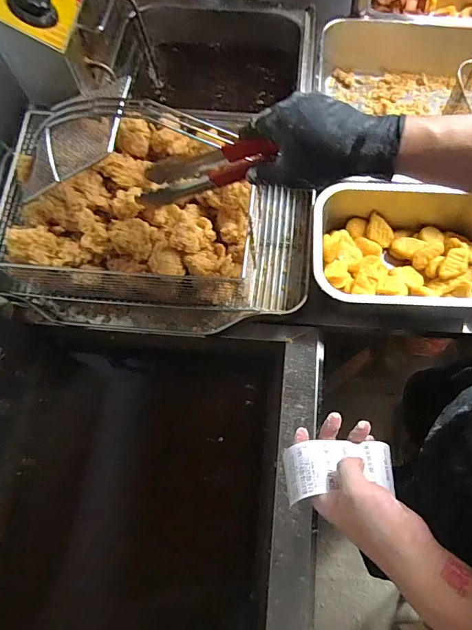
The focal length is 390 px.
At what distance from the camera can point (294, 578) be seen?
477 millimetres

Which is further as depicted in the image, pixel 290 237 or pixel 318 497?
pixel 290 237

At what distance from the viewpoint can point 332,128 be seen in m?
0.348

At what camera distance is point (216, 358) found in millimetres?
711

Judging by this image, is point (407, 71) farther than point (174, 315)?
Yes

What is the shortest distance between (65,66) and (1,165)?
0.165 meters

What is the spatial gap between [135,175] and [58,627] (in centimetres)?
70.2

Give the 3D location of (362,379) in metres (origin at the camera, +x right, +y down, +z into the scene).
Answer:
(0.414, 0.213, 1.197)

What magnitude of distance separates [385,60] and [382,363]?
774 mm

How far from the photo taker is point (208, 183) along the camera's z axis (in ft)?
1.499

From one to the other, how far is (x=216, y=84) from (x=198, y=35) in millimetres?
107

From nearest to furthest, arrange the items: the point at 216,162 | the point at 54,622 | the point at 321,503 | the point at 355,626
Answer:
the point at 321,503 < the point at 216,162 < the point at 54,622 < the point at 355,626

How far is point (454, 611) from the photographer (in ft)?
0.856

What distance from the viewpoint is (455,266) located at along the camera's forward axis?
1.977ft

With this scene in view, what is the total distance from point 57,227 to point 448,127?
1.642ft

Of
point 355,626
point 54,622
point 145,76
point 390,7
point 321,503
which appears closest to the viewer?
point 321,503

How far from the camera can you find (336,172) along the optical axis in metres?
0.360

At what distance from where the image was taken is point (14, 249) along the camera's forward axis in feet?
1.855

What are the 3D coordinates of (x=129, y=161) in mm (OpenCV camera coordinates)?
(-145, -214, 607)

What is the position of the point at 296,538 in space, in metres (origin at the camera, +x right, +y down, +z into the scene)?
(0.085, 0.308, 0.501)

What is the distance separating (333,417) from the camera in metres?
0.378

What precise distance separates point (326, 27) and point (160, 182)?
0.515m

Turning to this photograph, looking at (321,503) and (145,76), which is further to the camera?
(145,76)
